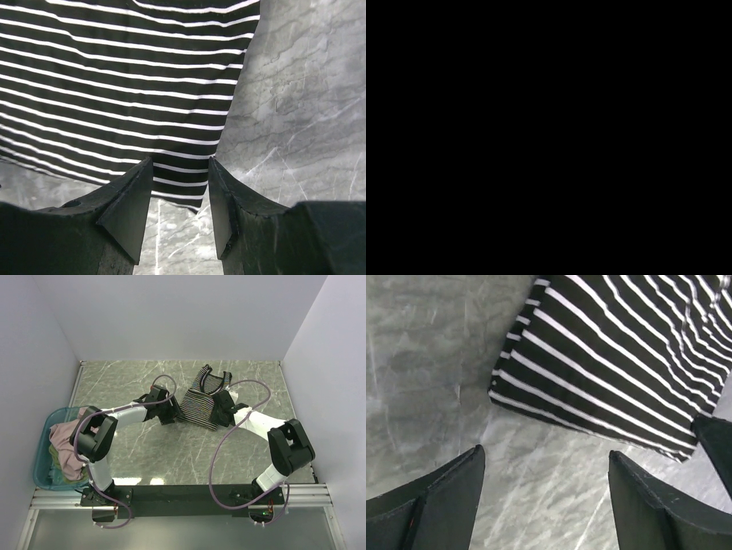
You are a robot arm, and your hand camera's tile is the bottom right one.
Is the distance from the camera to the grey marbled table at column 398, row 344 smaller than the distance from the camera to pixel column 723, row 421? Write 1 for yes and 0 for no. 1
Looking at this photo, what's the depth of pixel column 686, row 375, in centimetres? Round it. around 24 centimetres
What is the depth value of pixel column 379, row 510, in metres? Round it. around 0.08 metres
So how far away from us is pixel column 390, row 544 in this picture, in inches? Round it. around 3 inches
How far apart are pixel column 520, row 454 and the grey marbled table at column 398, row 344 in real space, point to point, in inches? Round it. around 4 inches
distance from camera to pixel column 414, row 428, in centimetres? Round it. around 15 centimetres
